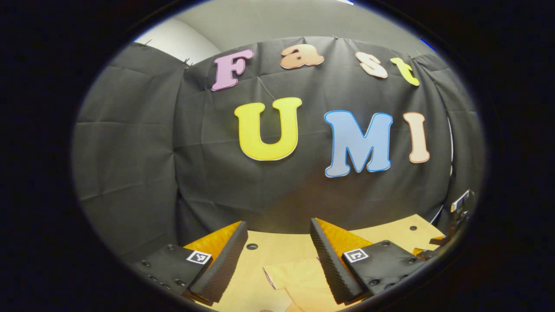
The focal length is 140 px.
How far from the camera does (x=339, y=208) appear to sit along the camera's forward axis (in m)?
0.626

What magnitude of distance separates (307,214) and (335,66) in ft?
3.278

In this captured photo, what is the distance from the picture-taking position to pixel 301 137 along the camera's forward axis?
2.151 feet

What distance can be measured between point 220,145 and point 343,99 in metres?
0.747

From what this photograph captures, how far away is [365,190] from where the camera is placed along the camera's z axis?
602mm

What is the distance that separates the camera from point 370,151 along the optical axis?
0.598 metres

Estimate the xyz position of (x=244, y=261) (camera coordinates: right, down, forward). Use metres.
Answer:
(-0.148, 0.521, 0.443)

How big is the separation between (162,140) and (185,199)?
50.1 cm

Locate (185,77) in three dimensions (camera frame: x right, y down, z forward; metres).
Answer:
(-0.797, -0.803, 0.795)

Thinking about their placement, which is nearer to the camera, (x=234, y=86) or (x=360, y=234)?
(x=360, y=234)

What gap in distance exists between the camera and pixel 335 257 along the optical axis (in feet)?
0.210

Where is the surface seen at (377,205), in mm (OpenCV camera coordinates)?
(554, 290, 585)

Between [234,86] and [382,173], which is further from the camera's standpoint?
[234,86]

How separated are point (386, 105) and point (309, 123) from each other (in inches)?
20.49

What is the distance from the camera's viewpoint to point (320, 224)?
0.125 meters

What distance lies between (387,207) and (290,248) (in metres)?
0.601

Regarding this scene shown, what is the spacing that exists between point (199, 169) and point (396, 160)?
3.821 ft

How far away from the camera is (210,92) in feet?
2.557

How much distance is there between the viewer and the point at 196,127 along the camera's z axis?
78.2 cm

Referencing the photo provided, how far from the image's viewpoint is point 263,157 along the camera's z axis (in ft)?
2.253

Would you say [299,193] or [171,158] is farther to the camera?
[171,158]
